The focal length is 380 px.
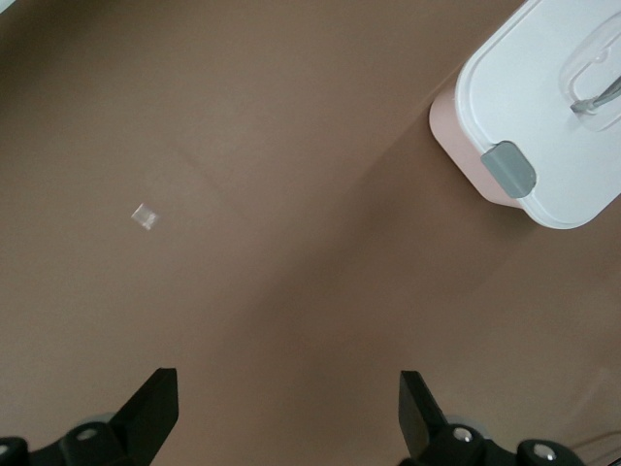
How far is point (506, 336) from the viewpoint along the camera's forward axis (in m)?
0.593

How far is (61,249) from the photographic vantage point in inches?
20.01

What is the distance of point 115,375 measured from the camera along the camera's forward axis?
1.756 feet

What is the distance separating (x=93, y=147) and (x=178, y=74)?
151 millimetres

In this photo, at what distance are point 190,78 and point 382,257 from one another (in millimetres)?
371

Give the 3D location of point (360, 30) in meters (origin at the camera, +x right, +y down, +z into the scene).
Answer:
(0.066, -0.292, 0.529)

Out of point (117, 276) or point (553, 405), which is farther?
point (553, 405)

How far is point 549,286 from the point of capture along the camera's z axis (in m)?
0.590

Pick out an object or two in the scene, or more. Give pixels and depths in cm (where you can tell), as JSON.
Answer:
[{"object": "small clear scrap", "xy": [145, 216]}, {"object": "box", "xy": [543, 116], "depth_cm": 39.4}]

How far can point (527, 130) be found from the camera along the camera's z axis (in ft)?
1.299

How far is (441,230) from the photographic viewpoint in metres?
0.563

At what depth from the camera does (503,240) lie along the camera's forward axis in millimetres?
573

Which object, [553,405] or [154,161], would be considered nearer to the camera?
[154,161]

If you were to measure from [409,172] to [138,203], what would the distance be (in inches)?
15.26

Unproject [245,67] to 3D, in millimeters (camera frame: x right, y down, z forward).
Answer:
(-95, -235, 519)

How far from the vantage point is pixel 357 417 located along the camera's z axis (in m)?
0.586

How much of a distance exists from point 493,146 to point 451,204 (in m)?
0.161
